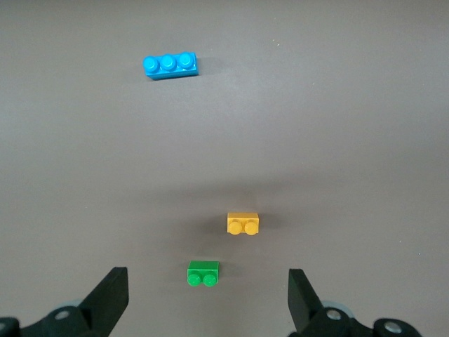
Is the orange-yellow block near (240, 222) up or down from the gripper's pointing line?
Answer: Down.
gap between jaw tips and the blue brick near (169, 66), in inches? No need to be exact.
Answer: 17 inches.
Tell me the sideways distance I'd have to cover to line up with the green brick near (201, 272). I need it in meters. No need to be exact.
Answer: 0.04 meters to the left.
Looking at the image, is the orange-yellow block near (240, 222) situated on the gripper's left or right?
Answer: Right.
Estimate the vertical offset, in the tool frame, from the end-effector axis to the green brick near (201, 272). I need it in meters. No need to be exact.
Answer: 0.18 meters down.
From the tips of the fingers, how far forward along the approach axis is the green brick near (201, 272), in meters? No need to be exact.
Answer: 0.38 meters.
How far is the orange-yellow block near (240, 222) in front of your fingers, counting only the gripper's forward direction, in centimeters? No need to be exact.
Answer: 37 centimeters.
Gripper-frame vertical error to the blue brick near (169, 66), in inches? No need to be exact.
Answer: 9 inches up.
